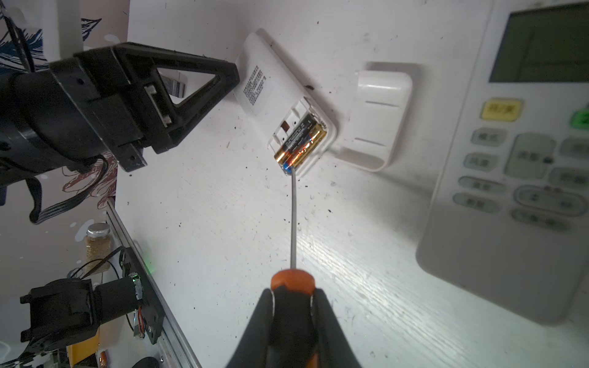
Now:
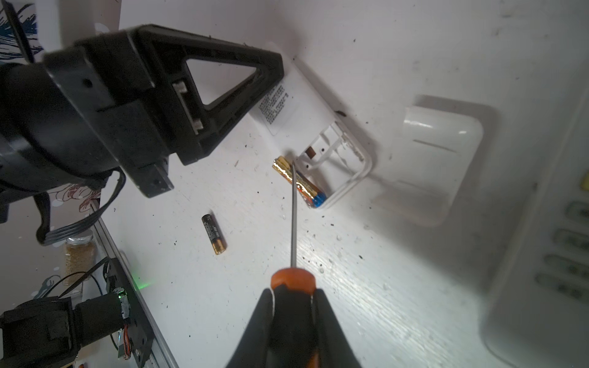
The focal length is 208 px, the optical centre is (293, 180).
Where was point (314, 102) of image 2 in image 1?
[286, 78]
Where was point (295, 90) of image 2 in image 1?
[271, 73]
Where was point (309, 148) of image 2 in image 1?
[284, 123]
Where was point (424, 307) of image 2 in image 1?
[380, 246]
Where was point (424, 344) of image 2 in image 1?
[382, 279]
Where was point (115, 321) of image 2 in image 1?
[130, 301]
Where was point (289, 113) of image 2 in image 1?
[266, 91]
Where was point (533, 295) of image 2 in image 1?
[452, 213]
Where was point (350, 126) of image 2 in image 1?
[316, 97]
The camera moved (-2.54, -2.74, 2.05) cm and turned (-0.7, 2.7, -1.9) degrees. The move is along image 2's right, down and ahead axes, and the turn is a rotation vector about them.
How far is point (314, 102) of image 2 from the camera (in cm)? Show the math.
Same point in image 1: (286, 78)
Lens distortion: small, but non-square pixels can throw off triangulation
Estimated depth ≈ 14.0 cm
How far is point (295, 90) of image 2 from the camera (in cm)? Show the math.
Same point in image 1: (271, 73)
Lens distortion: small, but non-square pixels can throw off triangulation
Estimated depth ≈ 14.6 cm
